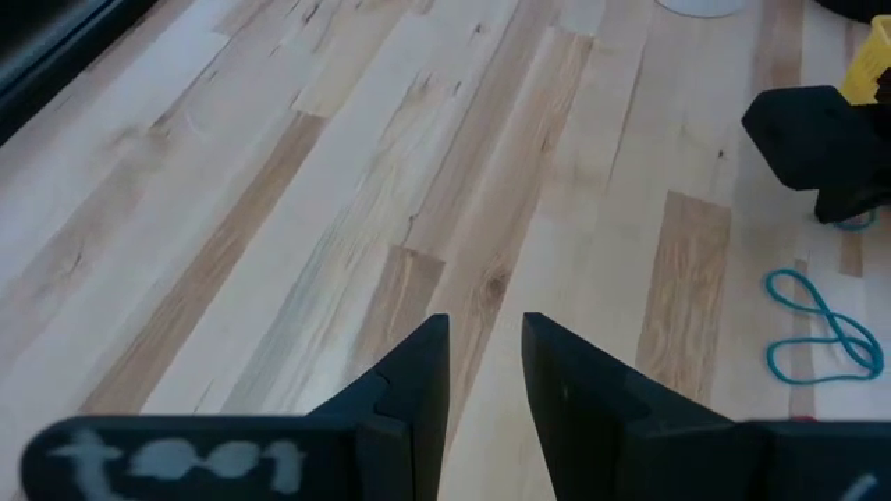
Looking through the camera, the blue-green figure-eight @ [827, 315] is about 28.8 centimeters away.
Relative to the end effector, the blue-green figure-eight @ [827, 315] falls on the right.
